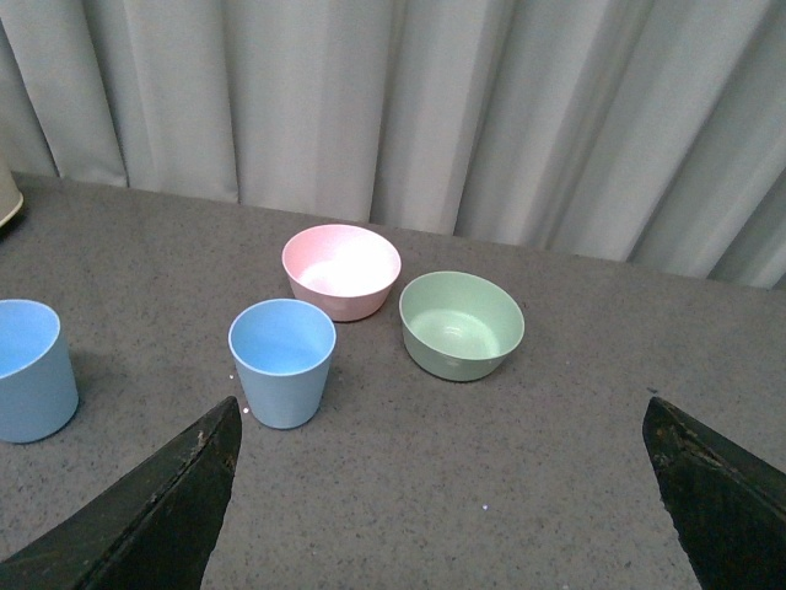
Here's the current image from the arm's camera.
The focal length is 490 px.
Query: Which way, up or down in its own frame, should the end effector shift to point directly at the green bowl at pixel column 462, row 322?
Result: down
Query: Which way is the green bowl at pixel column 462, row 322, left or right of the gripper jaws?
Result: right
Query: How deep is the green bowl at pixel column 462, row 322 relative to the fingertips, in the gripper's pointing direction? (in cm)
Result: 35.4
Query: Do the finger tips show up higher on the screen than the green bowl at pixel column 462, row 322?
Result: no
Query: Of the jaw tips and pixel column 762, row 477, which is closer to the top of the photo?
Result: the jaw tips
